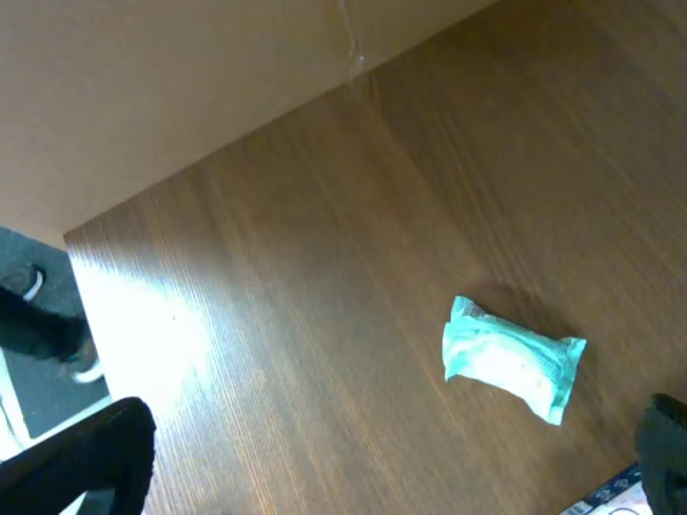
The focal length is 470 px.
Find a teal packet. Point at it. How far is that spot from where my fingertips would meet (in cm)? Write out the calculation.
Where the fingertips would meet: at (408, 423), depth ≈ 9.5 cm
Teal packet: at (495, 352), depth ≈ 39.1 cm
Forward = object depth - fingertip depth = 39.1 - 9.5 = 29.6 cm
Right of the fingertips ≈ 7.0 cm
Down from the fingertips ≈ 4.5 cm
Straight-line distance = sqrt(forward^2 + right^2 + down^2) = sqrt(29.6^2 + 7.0^2 + 4.5^2) = 30.7 cm
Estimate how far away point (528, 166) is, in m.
0.489
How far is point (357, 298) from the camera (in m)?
0.461
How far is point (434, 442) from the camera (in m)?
0.407
